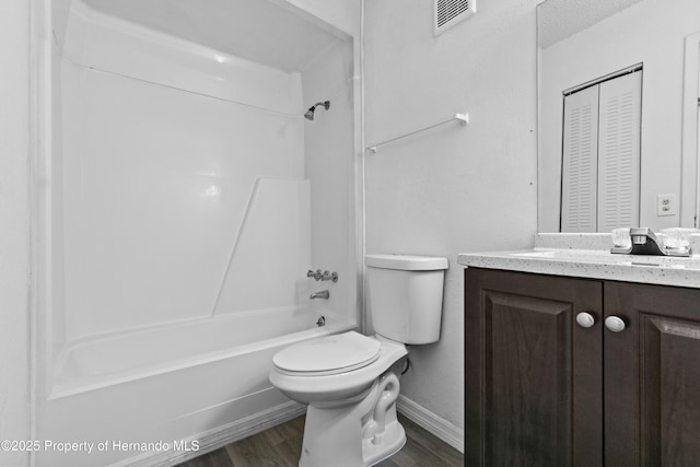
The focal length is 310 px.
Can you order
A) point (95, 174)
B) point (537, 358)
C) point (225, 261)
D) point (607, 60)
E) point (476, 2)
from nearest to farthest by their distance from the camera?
point (537, 358)
point (607, 60)
point (476, 2)
point (95, 174)
point (225, 261)

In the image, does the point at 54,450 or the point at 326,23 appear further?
the point at 326,23

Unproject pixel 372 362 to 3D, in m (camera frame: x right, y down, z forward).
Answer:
(0.09, 0.51, 1.23)

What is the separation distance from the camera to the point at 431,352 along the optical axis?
152cm

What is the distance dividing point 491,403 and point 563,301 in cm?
33

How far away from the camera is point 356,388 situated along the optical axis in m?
1.14

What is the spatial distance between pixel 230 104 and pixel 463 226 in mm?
1858

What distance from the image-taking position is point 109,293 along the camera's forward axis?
1812mm

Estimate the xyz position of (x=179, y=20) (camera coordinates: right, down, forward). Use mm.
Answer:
(-1031, -1293, 1887)

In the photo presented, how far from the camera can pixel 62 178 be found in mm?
1618

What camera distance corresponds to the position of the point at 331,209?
2262mm

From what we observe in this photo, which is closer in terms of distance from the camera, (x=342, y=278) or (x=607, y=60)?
(x=607, y=60)

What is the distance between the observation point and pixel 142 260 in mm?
1930

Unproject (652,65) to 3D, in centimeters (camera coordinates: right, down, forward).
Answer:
(87, -48, 90)

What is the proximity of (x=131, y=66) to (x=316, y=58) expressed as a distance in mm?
1187

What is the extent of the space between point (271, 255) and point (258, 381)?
1040 millimetres

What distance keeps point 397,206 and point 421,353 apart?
0.78m

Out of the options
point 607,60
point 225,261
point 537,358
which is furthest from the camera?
point 225,261

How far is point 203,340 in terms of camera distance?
6.72 feet

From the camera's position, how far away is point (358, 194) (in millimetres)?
1948

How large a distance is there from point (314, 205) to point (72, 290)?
1.54m

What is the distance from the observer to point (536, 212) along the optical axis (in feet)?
3.72

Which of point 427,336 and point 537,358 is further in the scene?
point 427,336
